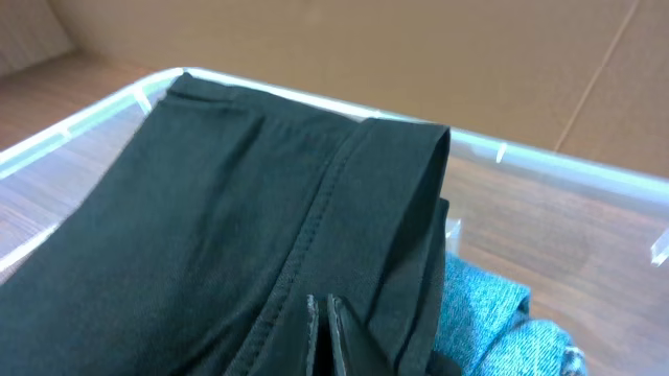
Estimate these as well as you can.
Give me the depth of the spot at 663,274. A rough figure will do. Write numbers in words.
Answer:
twenty-three centimetres
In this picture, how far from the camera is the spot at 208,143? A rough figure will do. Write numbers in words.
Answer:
fifteen centimetres
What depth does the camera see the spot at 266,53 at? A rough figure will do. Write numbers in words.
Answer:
thirty-nine centimetres
